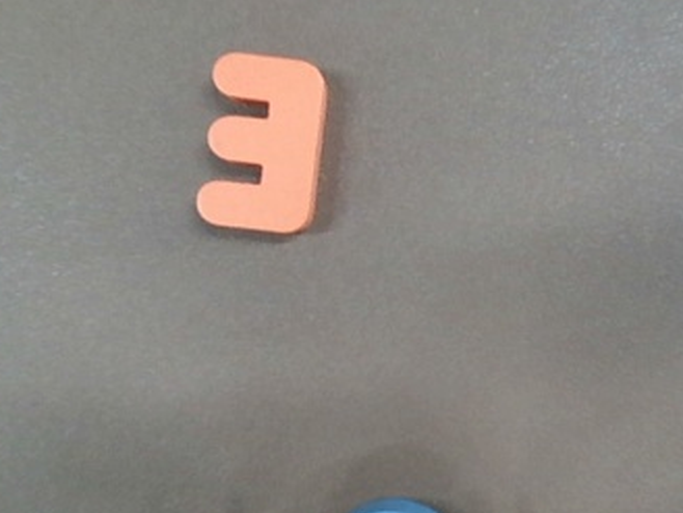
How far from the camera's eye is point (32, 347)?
0.162 metres

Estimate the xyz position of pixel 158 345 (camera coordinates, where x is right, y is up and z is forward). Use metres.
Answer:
(-0.035, -0.017, 0.160)

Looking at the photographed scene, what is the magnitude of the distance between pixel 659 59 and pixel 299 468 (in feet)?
0.348

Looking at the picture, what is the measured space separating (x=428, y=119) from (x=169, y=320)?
6.3cm

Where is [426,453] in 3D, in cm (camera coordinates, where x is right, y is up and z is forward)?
(1.7, -3.9, 15.5)

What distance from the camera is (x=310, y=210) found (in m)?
0.150

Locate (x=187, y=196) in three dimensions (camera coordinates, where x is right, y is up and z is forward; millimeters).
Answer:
(-29, 11, 159)

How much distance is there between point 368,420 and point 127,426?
4.7cm

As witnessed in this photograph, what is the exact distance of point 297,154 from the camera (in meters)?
0.150

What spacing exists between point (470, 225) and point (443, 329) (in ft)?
0.068

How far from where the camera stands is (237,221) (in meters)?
0.150

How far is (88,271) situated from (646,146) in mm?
111

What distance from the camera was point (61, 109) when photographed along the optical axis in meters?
0.162

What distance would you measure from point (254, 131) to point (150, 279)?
0.036m

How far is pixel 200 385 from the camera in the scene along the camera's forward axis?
15.9 centimetres

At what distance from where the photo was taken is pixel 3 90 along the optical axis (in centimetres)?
16.3

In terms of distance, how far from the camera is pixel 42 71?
162mm

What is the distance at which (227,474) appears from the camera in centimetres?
15.9
